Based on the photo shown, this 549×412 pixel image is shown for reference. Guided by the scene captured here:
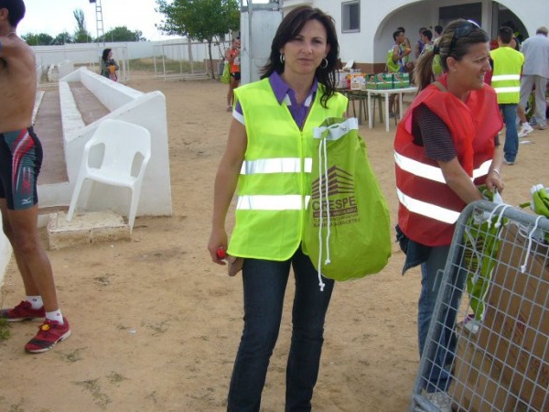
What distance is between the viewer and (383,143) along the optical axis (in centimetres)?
1118

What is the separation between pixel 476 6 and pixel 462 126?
58.5 ft

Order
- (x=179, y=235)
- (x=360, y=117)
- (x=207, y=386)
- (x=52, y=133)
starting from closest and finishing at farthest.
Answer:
(x=207, y=386) → (x=179, y=235) → (x=52, y=133) → (x=360, y=117)

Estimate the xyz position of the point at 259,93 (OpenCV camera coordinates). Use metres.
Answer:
(-0.06, -0.45, 2.54)

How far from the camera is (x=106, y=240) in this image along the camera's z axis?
588cm

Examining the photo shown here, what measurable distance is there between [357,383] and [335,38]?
189 centimetres

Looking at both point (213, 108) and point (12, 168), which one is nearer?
point (12, 168)

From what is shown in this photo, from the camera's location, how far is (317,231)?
2417 mm

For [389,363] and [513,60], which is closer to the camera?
[389,363]

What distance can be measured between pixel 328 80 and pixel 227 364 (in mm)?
1834

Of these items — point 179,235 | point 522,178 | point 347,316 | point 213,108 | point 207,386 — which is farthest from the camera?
point 213,108

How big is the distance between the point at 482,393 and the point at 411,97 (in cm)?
1587

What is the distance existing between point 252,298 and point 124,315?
214 cm

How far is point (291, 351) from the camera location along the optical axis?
2.81 meters

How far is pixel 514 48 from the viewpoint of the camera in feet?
32.1

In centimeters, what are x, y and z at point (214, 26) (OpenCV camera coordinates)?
(-297, -891, 3130)

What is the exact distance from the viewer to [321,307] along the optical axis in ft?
8.85

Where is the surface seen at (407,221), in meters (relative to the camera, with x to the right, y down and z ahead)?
(0.63, 0.07, 2.98)

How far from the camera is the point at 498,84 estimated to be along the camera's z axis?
9058 mm

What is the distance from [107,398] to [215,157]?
7358 mm

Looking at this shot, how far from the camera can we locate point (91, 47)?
4284 centimetres

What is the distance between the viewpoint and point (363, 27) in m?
20.9

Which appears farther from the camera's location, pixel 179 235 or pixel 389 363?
pixel 179 235
